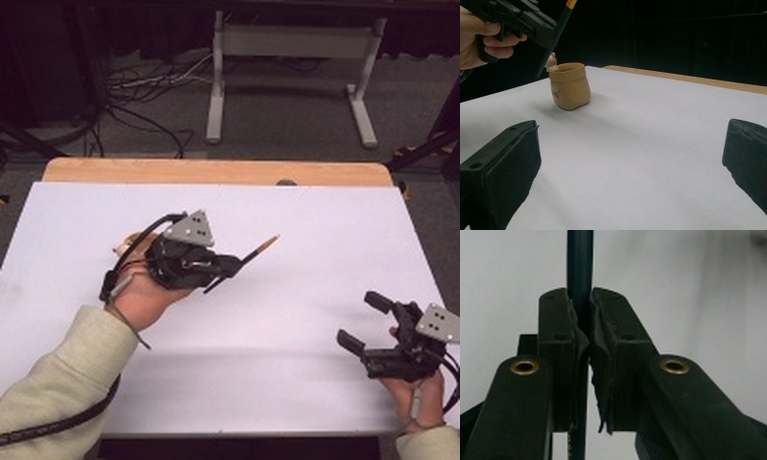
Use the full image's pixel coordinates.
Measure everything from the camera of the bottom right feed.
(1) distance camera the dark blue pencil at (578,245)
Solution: Seen from the camera, the dark blue pencil at (578,245) lies at a depth of 9.5cm.
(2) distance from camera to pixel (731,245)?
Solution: Seen from the camera, pixel (731,245) lies at a depth of 36.1cm.
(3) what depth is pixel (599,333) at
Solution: The range from the camera to pixel (599,333) is 9.1cm.
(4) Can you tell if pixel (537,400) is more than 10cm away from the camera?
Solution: no
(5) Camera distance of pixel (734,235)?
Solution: The depth of pixel (734,235) is 37.1cm.
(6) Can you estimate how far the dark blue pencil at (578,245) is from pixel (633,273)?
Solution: A straight line from pixel (633,273) to the dark blue pencil at (578,245) would be 23.3cm long.
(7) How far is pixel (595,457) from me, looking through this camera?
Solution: Looking through the camera, pixel (595,457) is about 22.5cm away.
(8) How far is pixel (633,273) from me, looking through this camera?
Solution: From the lens, pixel (633,273) is about 32.3cm away.
